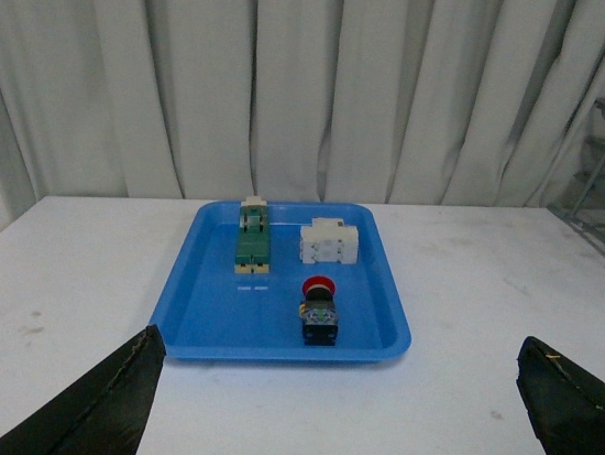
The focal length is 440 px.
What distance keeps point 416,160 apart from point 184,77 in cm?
37.6

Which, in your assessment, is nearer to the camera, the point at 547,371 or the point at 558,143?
the point at 547,371

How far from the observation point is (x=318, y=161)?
27.96 inches

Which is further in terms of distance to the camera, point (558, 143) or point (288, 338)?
point (558, 143)

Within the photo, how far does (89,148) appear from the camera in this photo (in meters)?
0.697

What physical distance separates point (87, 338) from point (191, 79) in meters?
0.376

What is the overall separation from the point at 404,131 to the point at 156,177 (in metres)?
0.404

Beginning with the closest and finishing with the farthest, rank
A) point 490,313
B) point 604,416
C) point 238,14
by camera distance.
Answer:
point 604,416 < point 490,313 < point 238,14

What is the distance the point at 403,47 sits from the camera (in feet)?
1.999

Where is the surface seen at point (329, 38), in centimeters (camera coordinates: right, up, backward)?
(3.6, 25.5, -59.7)

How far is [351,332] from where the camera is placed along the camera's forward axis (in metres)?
0.479

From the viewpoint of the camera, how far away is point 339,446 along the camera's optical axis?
1.185ft

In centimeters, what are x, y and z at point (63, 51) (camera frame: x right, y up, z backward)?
(-33.7, 24.8, -61.4)

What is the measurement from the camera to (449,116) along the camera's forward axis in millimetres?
674

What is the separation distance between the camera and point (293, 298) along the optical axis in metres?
0.530

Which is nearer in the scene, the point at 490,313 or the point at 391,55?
the point at 490,313

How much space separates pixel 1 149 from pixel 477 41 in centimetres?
72.0

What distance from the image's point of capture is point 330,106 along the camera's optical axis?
0.655 meters

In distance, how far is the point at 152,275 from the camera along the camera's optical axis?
56.3cm

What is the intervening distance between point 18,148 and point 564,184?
0.898 metres

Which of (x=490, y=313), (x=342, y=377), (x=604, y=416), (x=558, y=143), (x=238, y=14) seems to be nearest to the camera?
(x=604, y=416)

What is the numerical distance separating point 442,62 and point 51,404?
0.653m

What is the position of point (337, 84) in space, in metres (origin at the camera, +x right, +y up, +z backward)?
(0.049, 0.203, -0.631)
